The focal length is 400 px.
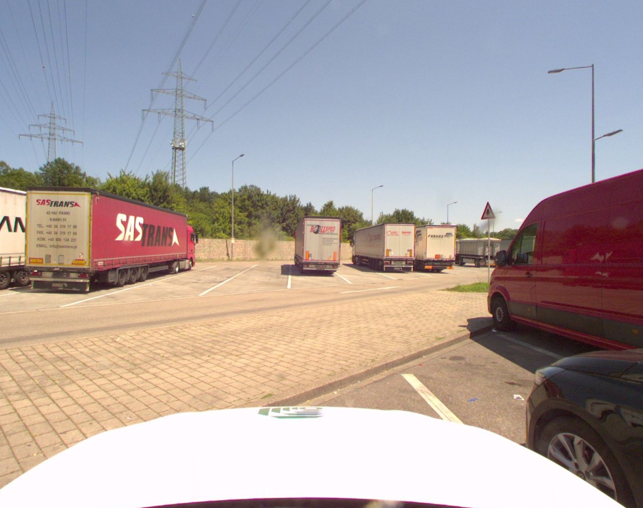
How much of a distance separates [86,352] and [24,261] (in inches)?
560

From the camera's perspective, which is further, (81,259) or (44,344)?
(81,259)

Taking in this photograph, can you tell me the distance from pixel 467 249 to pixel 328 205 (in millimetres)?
26745

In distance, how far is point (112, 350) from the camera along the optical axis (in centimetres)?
554

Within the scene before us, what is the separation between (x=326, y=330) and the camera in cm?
744

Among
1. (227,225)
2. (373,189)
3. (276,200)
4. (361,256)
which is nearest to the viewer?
(361,256)

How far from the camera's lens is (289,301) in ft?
42.6

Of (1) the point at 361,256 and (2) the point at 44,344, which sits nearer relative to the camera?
(2) the point at 44,344

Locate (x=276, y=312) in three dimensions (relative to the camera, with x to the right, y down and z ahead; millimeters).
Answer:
(-1126, 1386, 9406)

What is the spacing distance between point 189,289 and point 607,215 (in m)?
15.1

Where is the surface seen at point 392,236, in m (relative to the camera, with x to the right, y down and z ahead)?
(5.48, -1.34, 32.60)

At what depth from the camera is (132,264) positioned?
18.1 metres

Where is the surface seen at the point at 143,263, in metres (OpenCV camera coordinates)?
(-9.19, 0.48, 19.55)

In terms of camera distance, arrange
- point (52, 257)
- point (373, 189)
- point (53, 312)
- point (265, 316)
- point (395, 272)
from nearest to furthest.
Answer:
point (265, 316)
point (53, 312)
point (52, 257)
point (395, 272)
point (373, 189)

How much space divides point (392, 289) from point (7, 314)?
46.0ft

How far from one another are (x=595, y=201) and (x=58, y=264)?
52.9 feet

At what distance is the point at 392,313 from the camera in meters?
9.68

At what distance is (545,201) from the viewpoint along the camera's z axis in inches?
277

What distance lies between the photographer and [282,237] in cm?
5726

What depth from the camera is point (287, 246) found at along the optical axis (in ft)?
183

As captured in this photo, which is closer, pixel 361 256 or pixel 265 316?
pixel 265 316

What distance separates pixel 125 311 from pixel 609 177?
1084cm

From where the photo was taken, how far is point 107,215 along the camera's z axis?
51.0 feet
